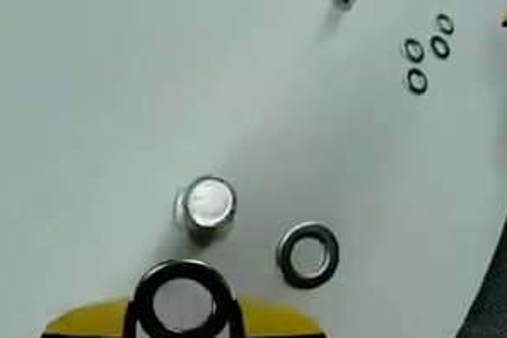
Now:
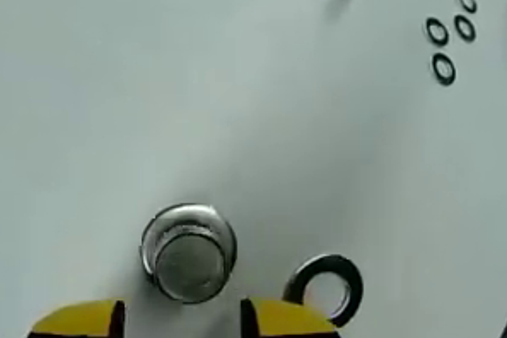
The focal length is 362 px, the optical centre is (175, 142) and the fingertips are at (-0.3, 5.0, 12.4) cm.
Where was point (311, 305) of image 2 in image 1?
[297, 268]
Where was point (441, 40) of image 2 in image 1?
[417, 57]
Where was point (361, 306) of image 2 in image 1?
[337, 270]
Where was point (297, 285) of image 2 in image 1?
[285, 249]
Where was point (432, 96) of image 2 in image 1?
[405, 104]
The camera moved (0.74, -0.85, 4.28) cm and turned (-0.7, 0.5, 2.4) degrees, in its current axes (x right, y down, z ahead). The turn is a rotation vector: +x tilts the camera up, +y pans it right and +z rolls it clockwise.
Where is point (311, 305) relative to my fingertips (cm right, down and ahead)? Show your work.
In image 1: (297, 268)
Lens distortion: too large to triangulate
Estimated depth ≈ 13.9 cm
Right of the camera ≈ 6.0 cm
Down from the camera ≈ 7.1 cm
Offset = (right, down, depth) − fingertips = (6.0, 7.1, 13.9) − (-0.3, 5.0, 12.4) = (6.3, 2.1, 1.5) cm
Is that point where the fingertips would close? no
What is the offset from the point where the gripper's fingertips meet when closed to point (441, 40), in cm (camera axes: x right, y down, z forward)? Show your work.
In image 1: (417, 57)
Lens distortion: too large to triangulate
Estimated depth ≈ 16.6 cm
Right of the camera ≈ 15.8 cm
Down from the camera ≈ -6.1 cm
Offset = (right, down, depth) − fingertips = (15.8, -6.1, 16.6) − (-0.3, 5.0, 12.4) = (16.1, -11.1, 4.2) cm
Is that point where the fingertips would close? no
